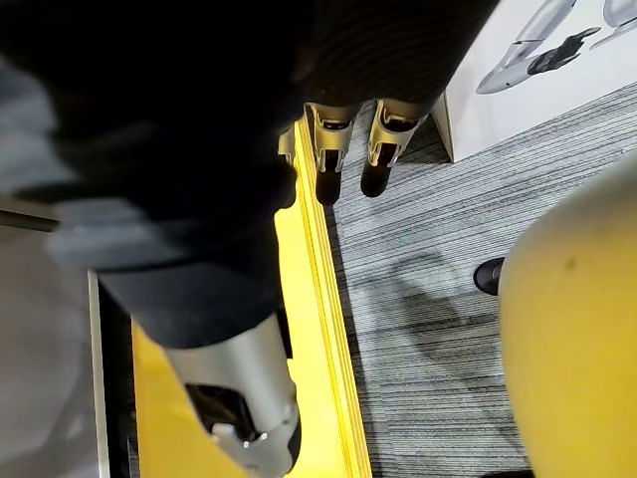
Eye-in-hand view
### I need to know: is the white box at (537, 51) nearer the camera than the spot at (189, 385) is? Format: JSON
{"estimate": false}

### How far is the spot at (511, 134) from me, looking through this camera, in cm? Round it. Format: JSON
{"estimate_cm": 49}

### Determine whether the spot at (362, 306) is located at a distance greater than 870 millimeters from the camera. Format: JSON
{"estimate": false}

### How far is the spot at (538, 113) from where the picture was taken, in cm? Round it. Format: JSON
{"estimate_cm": 45}

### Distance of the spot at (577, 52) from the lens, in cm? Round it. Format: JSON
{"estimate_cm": 34}

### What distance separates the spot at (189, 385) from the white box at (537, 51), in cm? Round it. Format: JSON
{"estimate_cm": 46}

